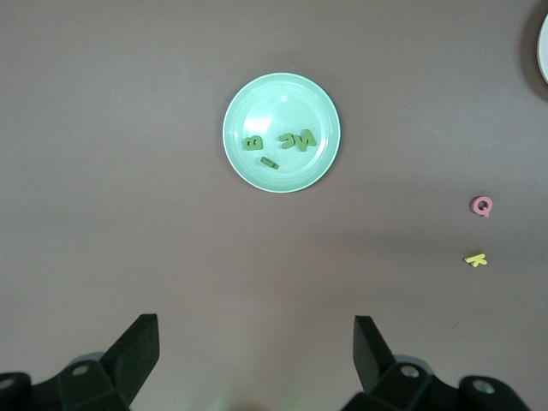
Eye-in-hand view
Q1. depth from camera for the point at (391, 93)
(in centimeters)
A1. approximately 56.3 cm

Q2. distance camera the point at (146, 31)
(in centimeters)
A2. approximately 56.4 cm

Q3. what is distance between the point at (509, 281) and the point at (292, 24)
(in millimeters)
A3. approximately 607 mm

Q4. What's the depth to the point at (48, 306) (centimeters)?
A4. approximately 67.7 cm

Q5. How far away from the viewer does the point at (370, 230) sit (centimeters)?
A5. approximately 61.0 cm

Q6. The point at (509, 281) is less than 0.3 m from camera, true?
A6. no

